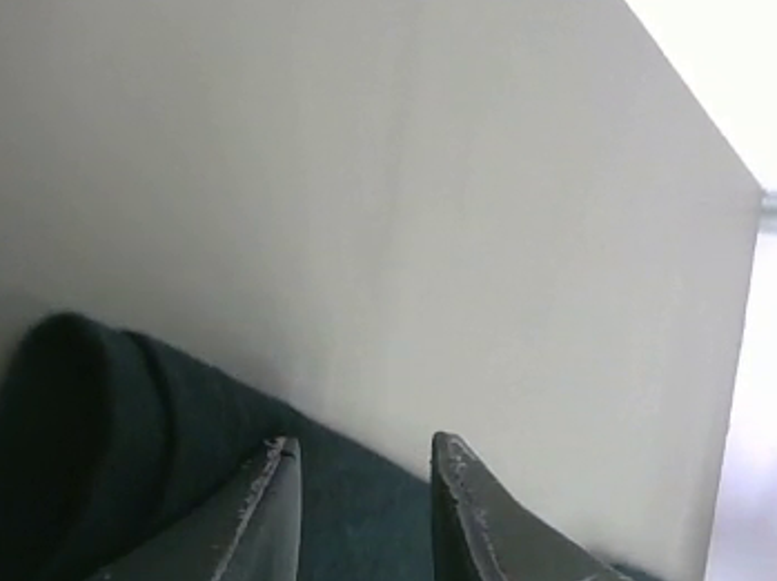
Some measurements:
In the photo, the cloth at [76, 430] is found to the left of the gripper.
